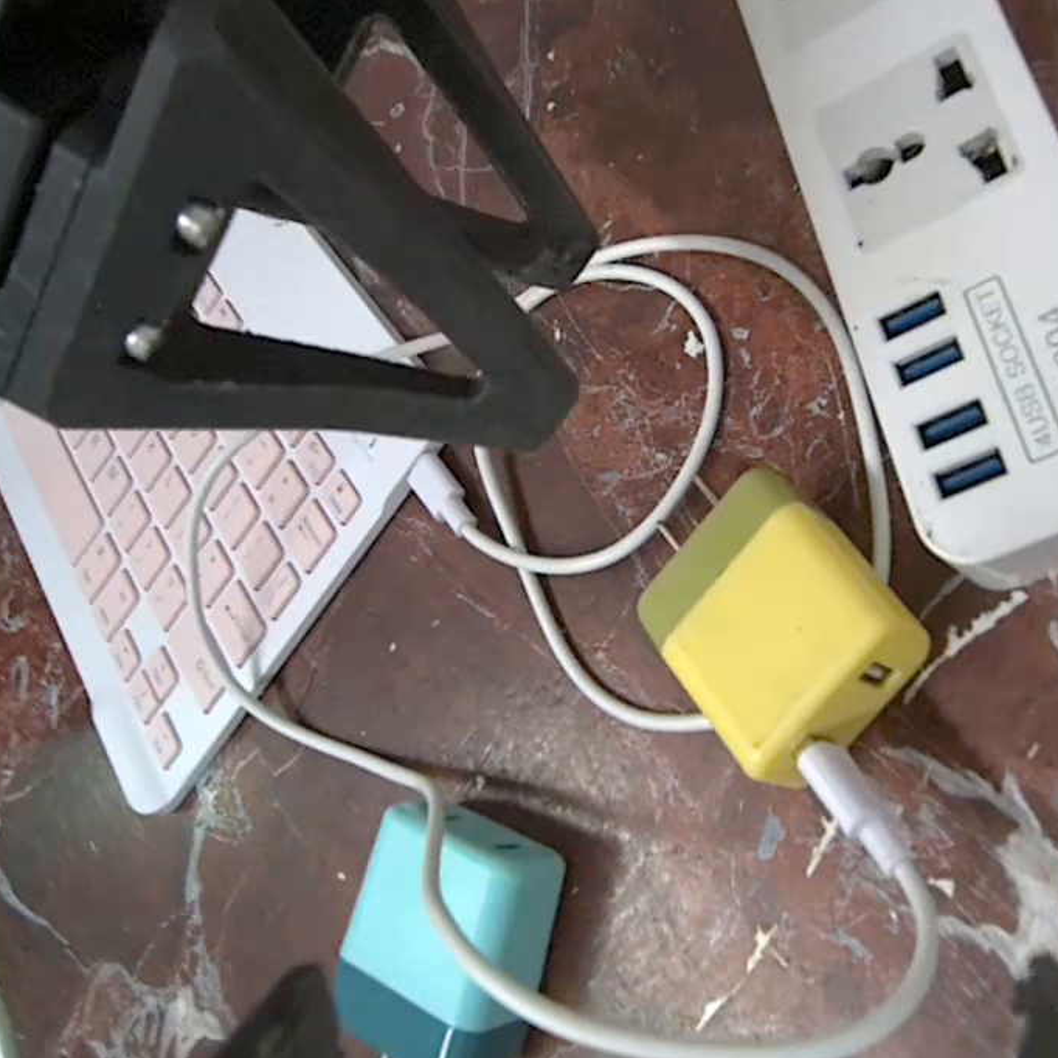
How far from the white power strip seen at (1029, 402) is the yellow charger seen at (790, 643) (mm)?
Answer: 60 mm
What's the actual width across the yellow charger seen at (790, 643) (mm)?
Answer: 48 mm
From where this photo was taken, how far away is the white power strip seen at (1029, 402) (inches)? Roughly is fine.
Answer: 7 in
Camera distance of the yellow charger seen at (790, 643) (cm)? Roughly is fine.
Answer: 20 cm
